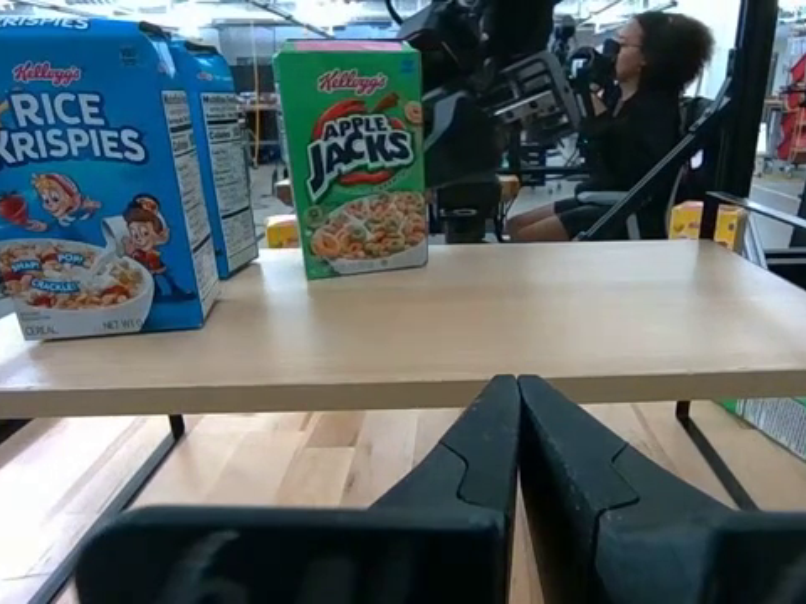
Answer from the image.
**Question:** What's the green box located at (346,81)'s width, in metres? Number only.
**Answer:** 0.069

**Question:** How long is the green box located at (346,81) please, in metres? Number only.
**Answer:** 0.121

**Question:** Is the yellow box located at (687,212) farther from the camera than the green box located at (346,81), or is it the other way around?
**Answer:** yellow box

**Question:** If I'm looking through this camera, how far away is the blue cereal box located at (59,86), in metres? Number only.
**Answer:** 0.201

